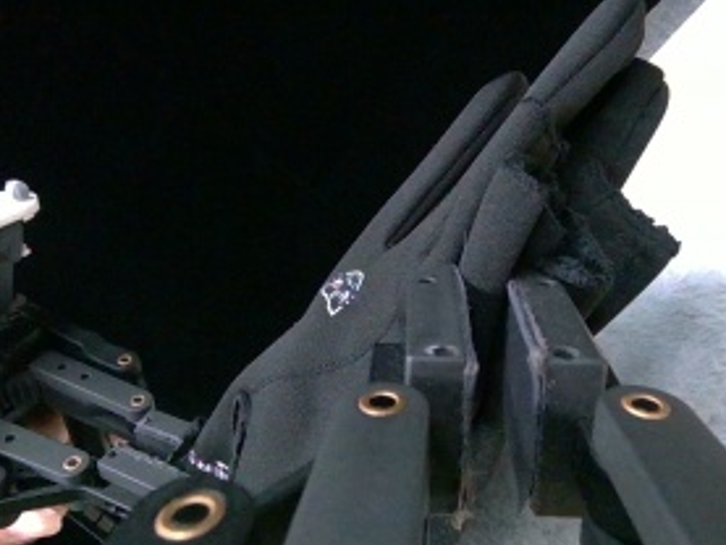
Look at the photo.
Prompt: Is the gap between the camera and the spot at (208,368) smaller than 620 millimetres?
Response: nope

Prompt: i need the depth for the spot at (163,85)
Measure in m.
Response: 0.810 metres

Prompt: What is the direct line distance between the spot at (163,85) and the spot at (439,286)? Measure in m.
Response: 0.811 metres

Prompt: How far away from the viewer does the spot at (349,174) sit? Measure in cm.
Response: 94.4 centimetres

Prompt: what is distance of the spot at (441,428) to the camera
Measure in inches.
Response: 3.0 inches

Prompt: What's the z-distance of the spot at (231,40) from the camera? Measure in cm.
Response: 80.2 centimetres

